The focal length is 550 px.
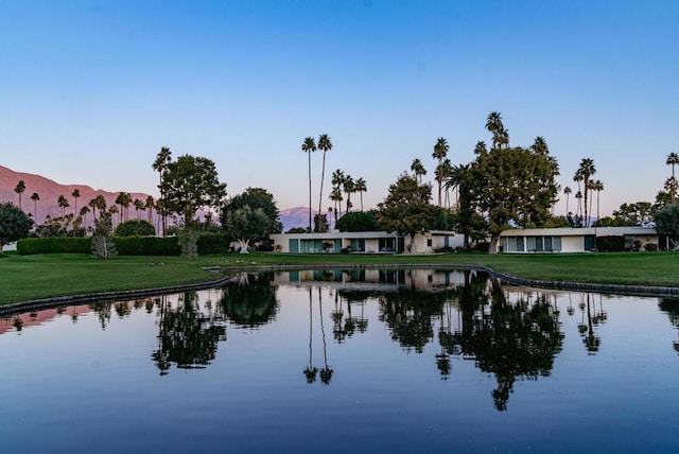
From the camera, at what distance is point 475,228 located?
70.5 m

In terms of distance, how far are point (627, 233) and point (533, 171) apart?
1391 centimetres

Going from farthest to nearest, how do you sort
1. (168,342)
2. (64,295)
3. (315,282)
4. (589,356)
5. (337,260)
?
(337,260), (315,282), (64,295), (168,342), (589,356)

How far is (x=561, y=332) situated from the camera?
48.4ft

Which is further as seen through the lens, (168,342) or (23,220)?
(23,220)

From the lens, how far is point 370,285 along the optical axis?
30828mm

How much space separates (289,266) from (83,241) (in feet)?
121

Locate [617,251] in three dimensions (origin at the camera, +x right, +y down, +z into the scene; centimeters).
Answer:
(3327, 298, 6612)

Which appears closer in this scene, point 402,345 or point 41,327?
point 402,345

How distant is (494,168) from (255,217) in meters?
31.7

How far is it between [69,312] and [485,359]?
14.9 metres

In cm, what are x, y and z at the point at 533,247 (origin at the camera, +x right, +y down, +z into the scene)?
(2584, 276, 7388)

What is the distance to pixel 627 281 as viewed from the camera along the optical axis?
25125mm

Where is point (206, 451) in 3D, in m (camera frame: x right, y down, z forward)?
(-1.66, 2.80, 6.92)

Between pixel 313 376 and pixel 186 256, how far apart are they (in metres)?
44.6

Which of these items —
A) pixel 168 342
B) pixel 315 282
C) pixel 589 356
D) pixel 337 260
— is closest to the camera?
pixel 589 356

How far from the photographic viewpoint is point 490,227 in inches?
2704

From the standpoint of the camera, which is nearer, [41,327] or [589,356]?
[589,356]

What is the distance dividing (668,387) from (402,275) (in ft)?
97.7

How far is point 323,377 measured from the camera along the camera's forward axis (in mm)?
10562

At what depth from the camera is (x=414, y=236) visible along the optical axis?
7444cm

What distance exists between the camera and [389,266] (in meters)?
48.6

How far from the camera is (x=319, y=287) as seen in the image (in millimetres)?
30094
